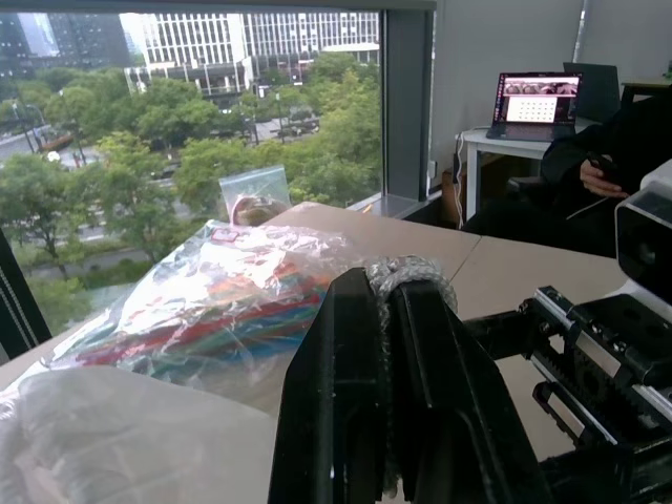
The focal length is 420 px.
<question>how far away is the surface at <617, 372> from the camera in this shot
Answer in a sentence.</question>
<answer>The surface at <617, 372> has a depth from the camera of 12.6 cm.</answer>
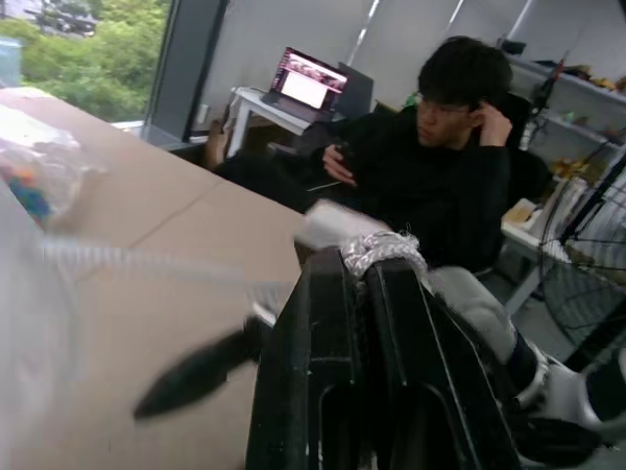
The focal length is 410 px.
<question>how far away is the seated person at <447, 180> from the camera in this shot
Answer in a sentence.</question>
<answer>The seated person at <447, 180> has a depth from the camera of 92.7 cm.</answer>
